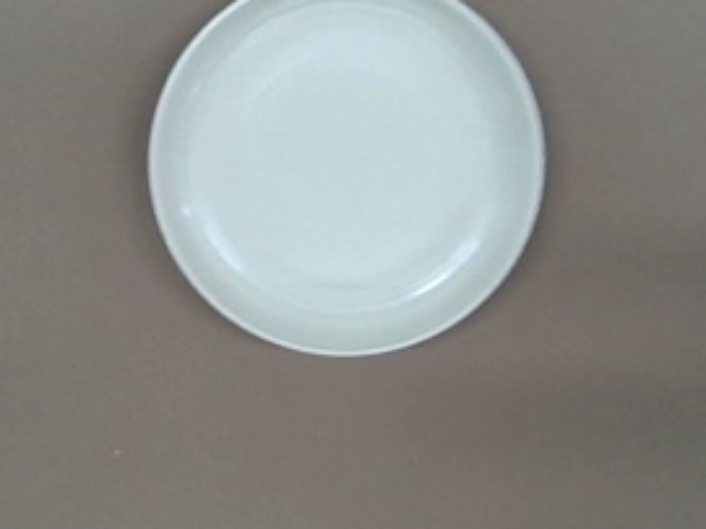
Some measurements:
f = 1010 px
The surface at [66, 470] — depth, in centimeters?
around 57.8 cm
From where this photo was taken, how far away is the surface at [11, 102], in centimeters?
around 52.3 cm
Determine the distance from the surface at [488, 131] to the surface at [82, 123]. (Unit: centimeters)
around 21.3 cm
Give me the range from the camera to the surface at [686, 82]. (Unit: centimeters)
around 52.3 cm
From where this photo was taken, how far away is the surface at [488, 131], in centimeters?
around 52.0 cm
How far does the camera sit from the surface at [82, 123], in centimeters?
around 52.7 cm
From where this photo was taken, how far away is the surface at [485, 371], in centimeters?
around 56.3 cm
Not the pixel distance, the real one: how far is the surface at [11, 102] from the surface at [298, 280], in centimeters?
around 17.7 cm
